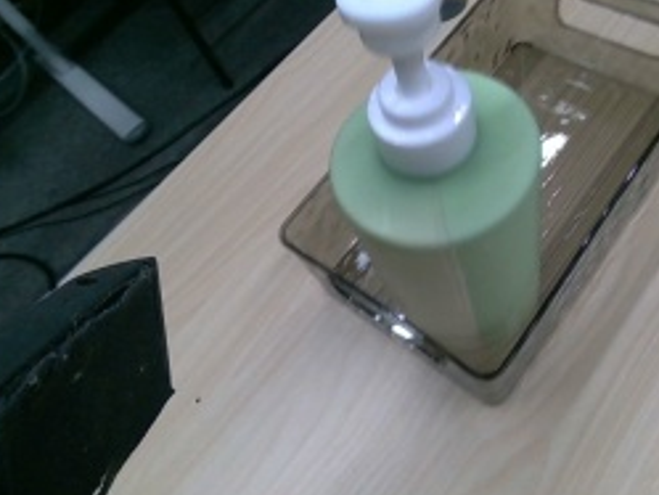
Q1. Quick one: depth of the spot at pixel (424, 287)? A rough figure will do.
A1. 22 centimeters

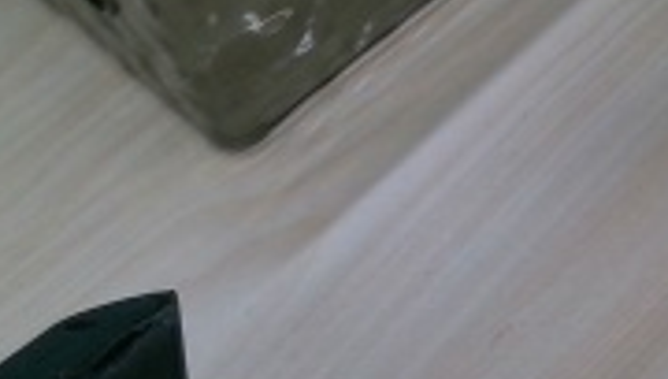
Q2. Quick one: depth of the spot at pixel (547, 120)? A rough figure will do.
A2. 24 centimeters

